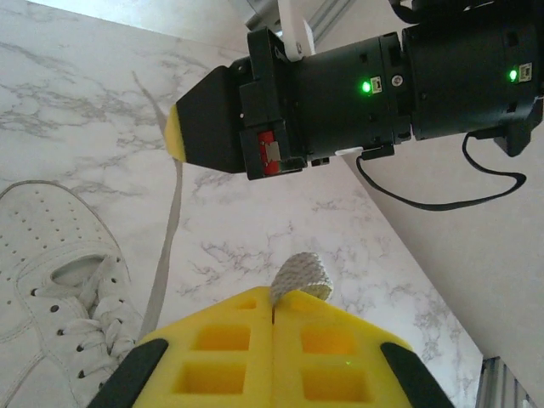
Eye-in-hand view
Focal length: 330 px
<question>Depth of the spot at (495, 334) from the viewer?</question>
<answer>Approximately 0.615 m.</answer>
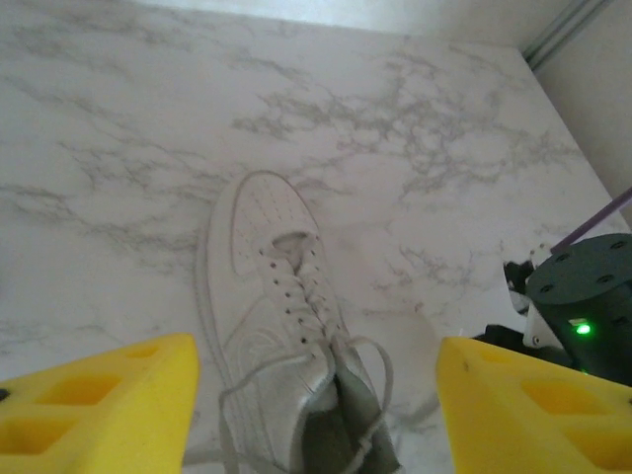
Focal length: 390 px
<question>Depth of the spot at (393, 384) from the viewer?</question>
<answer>Approximately 0.336 m.</answer>
